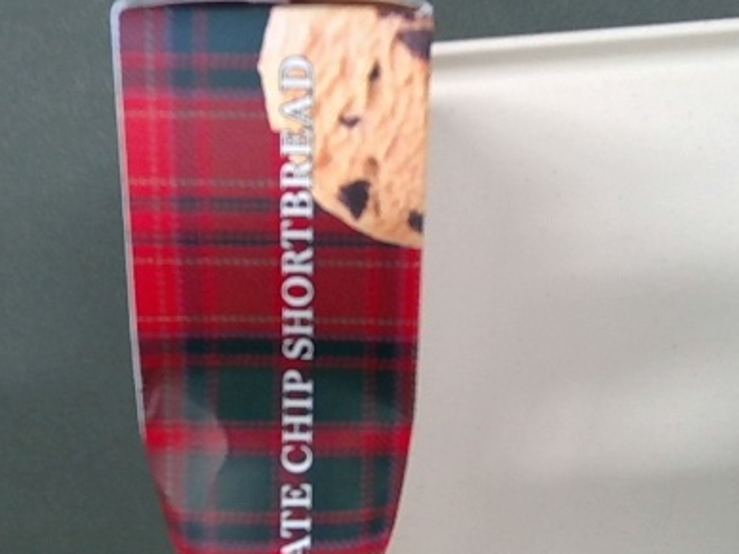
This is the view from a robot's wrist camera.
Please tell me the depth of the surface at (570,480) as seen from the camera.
approximately 23.2 cm
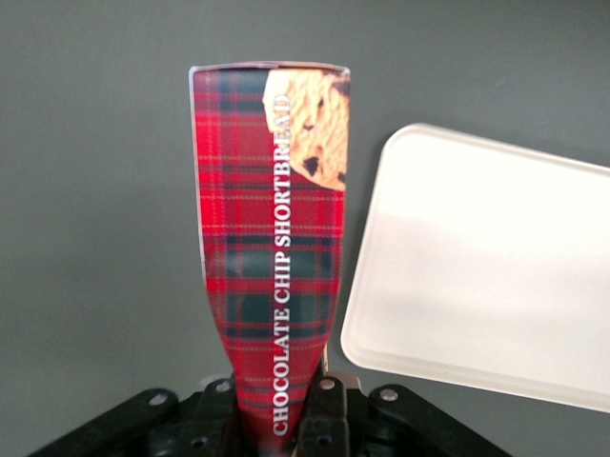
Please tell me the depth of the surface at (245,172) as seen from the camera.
approximately 9.2 cm
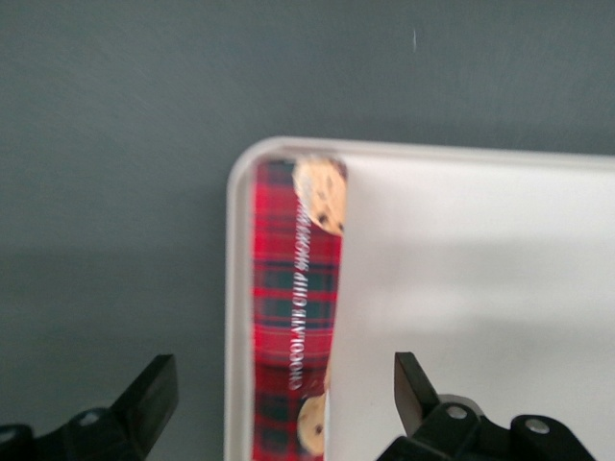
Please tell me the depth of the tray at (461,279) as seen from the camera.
approximately 23.1 cm
